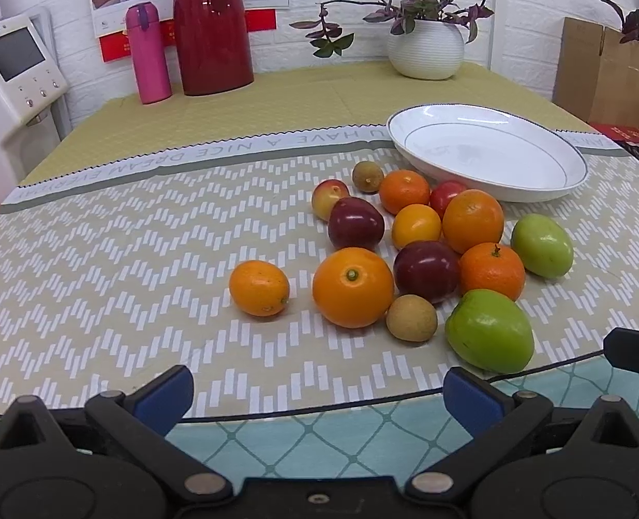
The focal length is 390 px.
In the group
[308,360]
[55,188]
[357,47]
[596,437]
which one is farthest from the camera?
[357,47]

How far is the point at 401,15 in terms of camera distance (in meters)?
0.540

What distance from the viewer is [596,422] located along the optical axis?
0.216 ft

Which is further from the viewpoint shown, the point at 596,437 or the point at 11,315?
the point at 11,315

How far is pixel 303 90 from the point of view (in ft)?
1.905

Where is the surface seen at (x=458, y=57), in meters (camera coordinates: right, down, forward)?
(0.245, -0.364, 0.586)

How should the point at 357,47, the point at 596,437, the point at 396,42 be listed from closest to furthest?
1. the point at 596,437
2. the point at 396,42
3. the point at 357,47

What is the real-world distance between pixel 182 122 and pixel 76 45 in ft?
1.380

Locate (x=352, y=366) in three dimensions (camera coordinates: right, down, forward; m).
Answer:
(0.017, 0.054, 0.190)

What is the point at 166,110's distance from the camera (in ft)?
1.861

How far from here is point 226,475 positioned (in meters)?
0.147

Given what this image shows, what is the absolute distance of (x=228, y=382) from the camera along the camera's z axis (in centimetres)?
18.6

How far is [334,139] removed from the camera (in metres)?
0.405

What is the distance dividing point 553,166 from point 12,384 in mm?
496

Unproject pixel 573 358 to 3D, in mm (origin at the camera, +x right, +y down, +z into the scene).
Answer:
(146, 55, 181)

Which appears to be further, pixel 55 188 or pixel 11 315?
pixel 55 188

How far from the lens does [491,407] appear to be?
9.7 cm

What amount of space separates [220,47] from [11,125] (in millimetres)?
393

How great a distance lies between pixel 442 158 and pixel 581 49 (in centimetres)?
70.4

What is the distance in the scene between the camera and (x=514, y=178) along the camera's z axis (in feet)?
1.058

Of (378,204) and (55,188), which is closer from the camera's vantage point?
(378,204)

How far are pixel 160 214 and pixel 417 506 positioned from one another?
12.21 inches

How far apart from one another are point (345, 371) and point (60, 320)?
0.197 m
